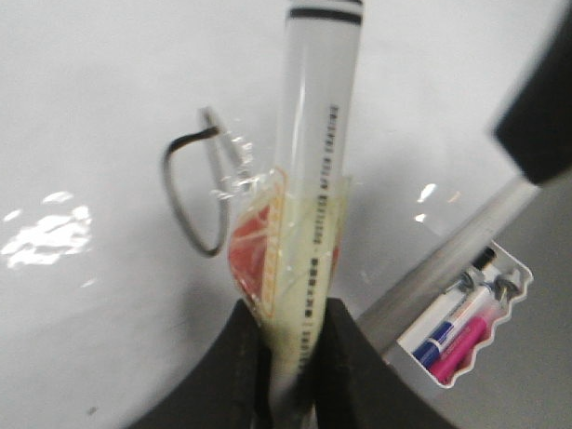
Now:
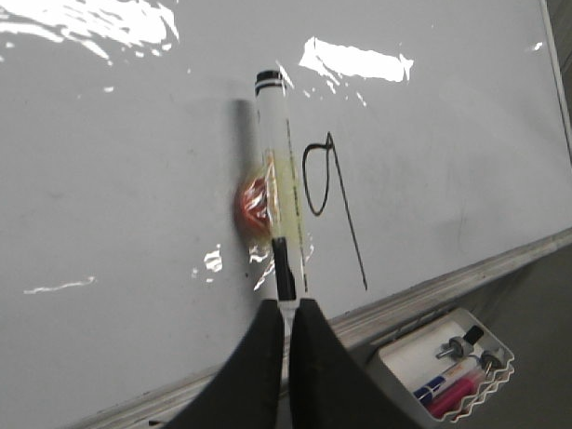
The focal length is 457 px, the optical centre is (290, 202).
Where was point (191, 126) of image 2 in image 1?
out of view
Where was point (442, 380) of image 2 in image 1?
[449, 326]
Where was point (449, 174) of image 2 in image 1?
[431, 104]
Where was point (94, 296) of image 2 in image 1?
out of view
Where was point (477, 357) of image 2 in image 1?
[489, 283]
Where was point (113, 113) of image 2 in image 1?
out of view
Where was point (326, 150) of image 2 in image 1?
[207, 140]
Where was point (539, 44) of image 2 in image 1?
out of view
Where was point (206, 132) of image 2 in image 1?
out of view
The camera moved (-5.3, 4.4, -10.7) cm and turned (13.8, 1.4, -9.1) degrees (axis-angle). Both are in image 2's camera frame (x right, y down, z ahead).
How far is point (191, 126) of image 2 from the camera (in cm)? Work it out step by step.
Same point in image 1: out of view, so can't triangulate
Depth ≈ 20.7 cm
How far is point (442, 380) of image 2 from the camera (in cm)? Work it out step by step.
Same point in image 1: (449, 326)
Lens distortion: small
Corrected for the turn = (449, 326) rotated by (-13.8, -1.4, 9.1) degrees = (420, 480)
Disparity in y = 480 - 380 = 100 px
Pixels from centre = 480 - 202 = 278 px
Depth = (focal length * move down - pixels from centre * move ahead) / disparity = (457 * 4.4 - 278 * (-10.7)) / 100 = (2010.8 - (-2974.6)) / 100 = 4985.4 / 100 = 49.9 cm
